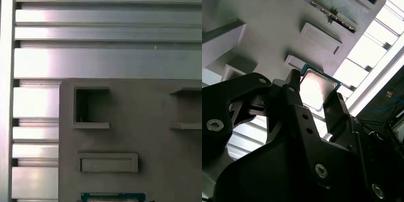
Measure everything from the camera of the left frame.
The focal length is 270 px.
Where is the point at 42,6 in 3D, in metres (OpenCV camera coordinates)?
(-0.061, -0.098, 0.278)

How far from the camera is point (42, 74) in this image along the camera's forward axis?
27.1 cm

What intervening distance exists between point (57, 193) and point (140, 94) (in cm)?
12.8

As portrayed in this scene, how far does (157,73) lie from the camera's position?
0.27 m

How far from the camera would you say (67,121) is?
0.860 ft

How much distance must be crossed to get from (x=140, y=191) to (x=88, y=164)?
59 millimetres

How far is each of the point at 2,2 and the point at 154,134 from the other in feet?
0.68

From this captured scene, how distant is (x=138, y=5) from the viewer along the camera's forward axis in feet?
0.92

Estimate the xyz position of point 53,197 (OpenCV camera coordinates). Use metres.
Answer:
(-0.047, 0.095, 0.262)

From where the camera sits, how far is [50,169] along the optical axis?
264mm

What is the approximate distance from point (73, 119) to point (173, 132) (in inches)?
4.09

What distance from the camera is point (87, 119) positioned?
26.3 cm

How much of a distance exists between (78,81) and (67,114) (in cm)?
3.5

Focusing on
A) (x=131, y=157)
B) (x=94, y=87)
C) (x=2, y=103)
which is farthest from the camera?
(x=2, y=103)

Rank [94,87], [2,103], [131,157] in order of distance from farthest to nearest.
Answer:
[2,103], [131,157], [94,87]

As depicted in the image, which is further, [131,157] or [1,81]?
[1,81]

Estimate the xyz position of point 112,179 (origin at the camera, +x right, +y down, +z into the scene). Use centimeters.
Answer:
(1.1, 7.6, 25.8)

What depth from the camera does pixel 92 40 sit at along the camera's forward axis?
27.4cm

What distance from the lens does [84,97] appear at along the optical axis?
0.26 m

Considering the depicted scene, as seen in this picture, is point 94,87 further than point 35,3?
No

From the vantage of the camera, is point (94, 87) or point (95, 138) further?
point (95, 138)

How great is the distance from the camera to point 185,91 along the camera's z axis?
9.36 inches

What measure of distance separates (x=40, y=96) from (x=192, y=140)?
0.516ft
